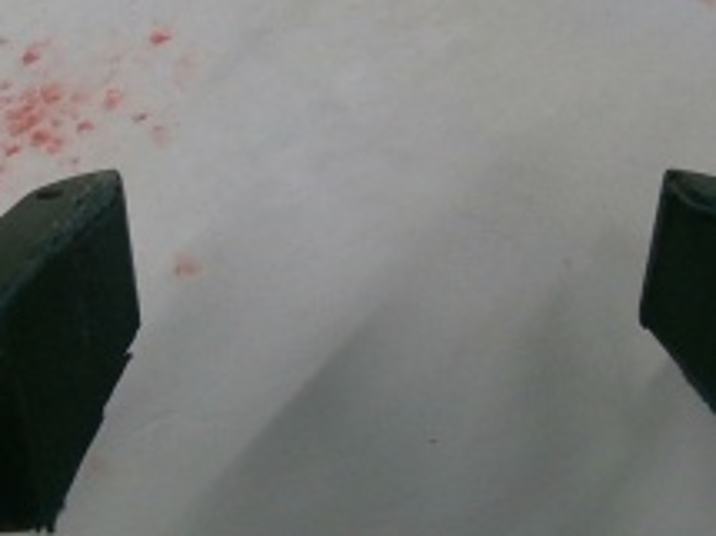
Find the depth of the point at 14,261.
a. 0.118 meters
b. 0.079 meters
b.
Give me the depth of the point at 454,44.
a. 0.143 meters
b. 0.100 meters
a.
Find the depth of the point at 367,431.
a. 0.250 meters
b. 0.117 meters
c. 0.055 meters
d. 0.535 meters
b.
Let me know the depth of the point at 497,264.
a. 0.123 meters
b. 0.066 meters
a.
